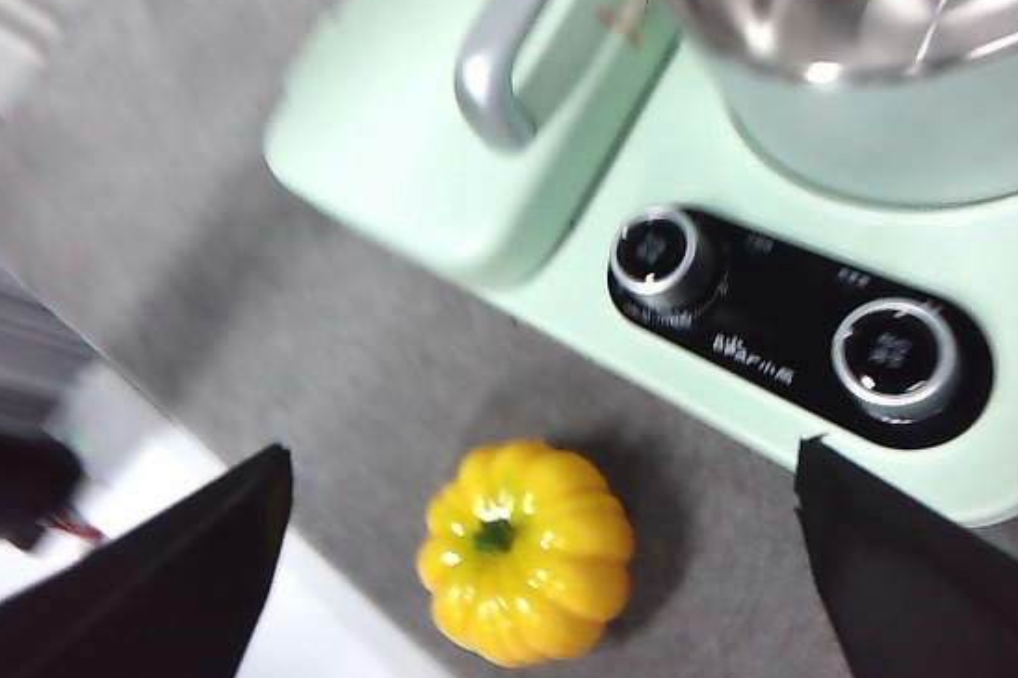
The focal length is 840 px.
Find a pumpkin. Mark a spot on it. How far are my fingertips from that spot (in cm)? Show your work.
Where the fingertips would meet: pixel (547, 470), depth: about 12.3 cm
Pumpkin: pixel (526, 554), depth: about 30.1 cm
Ahead = object depth - fingertip depth = 30.1 - 12.3 = 17.8 cm
Right of the fingertips: about -0.6 cm
Down from the fingertips: about 7.3 cm
Total distance = sqrt(ahead^2 + right^2 + down^2) = sqrt(17.8^2 + (-0.6)^2 + 7.3^2) = 19.2 cm
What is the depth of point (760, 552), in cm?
31.1
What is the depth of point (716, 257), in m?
0.295
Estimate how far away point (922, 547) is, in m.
0.088
